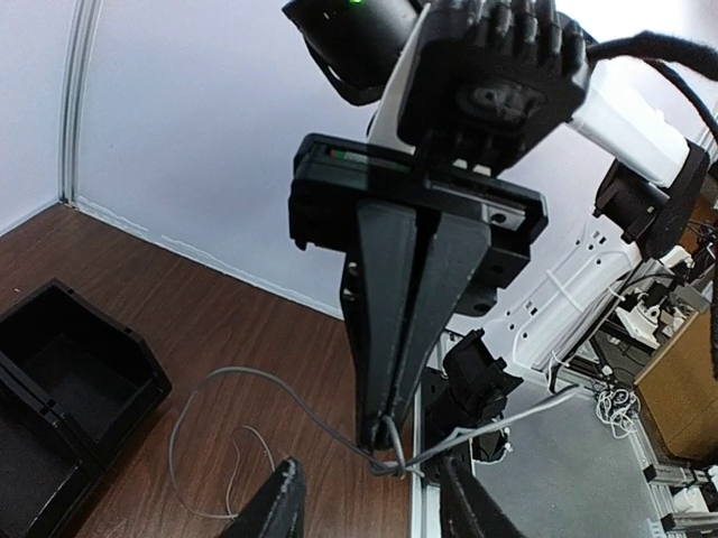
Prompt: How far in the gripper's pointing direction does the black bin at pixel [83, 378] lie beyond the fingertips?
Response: Moving straight along its axis, the tool tip reaches the level of the black bin at pixel [83, 378] after 7.3 inches.

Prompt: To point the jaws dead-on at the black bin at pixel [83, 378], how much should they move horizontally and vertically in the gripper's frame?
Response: To center the black bin at pixel [83, 378] on the tool axis, the gripper moves 12.5 inches left and 5.7 inches down.

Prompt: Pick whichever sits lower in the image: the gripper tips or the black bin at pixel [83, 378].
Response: In the image, the gripper tips appear lower than the black bin at pixel [83, 378].

